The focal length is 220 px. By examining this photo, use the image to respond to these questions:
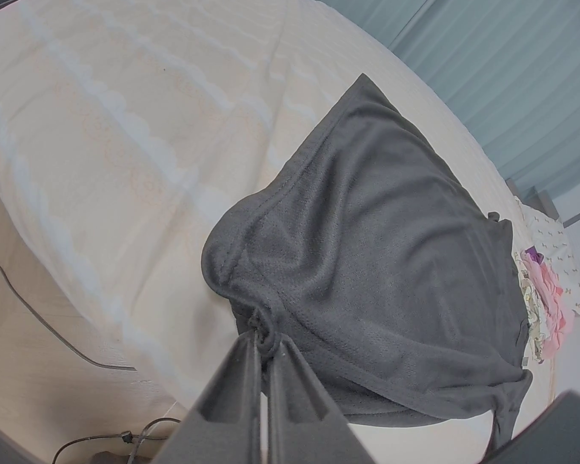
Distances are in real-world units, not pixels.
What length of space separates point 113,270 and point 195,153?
8.3cm

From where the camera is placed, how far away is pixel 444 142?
0.464m

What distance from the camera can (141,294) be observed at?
8.9 centimetres

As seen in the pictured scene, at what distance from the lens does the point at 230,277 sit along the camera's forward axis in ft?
0.334

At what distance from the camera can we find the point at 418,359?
13.2cm

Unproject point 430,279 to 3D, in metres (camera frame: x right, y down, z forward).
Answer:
(0.120, 0.040, 0.174)

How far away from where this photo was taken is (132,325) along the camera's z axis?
87 millimetres

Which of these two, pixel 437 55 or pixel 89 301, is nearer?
pixel 89 301

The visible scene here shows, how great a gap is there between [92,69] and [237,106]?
0.418 feet

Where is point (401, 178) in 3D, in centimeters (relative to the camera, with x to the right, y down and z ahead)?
(10.8, -5.1, 20.2)

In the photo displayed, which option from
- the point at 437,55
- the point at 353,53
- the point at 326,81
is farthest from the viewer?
the point at 437,55

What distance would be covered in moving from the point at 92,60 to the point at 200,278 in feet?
0.668

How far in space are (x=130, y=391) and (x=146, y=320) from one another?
1.518ft

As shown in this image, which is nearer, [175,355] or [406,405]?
[175,355]

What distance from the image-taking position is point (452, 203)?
0.246 m

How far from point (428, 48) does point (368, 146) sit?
1.542 metres

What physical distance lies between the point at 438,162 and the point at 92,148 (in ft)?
1.219

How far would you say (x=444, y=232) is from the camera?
211 mm

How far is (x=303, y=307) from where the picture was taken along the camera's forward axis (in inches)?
4.25

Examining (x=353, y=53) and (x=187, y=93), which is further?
(x=353, y=53)

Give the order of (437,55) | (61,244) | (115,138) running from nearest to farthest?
1. (61,244)
2. (115,138)
3. (437,55)

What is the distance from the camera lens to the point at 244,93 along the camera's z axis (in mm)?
164

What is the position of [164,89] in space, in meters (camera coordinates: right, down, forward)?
(-0.093, -0.109, 0.132)
